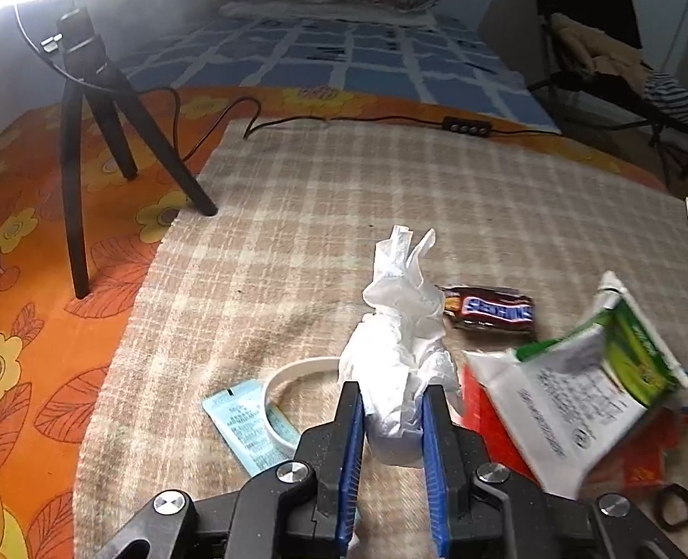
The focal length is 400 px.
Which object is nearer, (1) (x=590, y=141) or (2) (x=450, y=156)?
(2) (x=450, y=156)

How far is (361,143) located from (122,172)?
250 millimetres

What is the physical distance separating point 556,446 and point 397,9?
1.264 meters

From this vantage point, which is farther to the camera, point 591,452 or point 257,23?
point 257,23

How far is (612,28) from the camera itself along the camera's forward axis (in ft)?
3.589

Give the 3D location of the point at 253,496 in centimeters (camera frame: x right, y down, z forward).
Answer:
(-1.9, 4.2, 6.9)

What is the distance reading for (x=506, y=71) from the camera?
79.6 centimetres

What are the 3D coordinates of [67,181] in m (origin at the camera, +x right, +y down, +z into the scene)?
(-0.197, -0.070, 0.228)

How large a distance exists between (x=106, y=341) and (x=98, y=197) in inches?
7.26

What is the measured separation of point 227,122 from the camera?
450mm

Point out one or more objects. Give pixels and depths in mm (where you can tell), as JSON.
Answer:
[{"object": "white ring", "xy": [290, 384]}, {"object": "red carton", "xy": [486, 423]}, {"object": "checked blanket", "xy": [323, 195], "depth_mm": 346}, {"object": "green-and-white packet", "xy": [590, 384], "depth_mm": 174}, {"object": "switch", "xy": [463, 127], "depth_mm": 472}, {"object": "blue sachet", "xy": [245, 423], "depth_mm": 201}]

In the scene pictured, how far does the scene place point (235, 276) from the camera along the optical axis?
0.906 ft

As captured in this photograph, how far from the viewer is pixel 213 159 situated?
37.6 cm

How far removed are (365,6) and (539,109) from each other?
0.701m

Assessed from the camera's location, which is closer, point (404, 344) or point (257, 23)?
point (404, 344)

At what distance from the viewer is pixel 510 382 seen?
0.166 metres

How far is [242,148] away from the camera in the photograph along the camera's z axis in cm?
39.2

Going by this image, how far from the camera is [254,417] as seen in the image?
8.08 inches
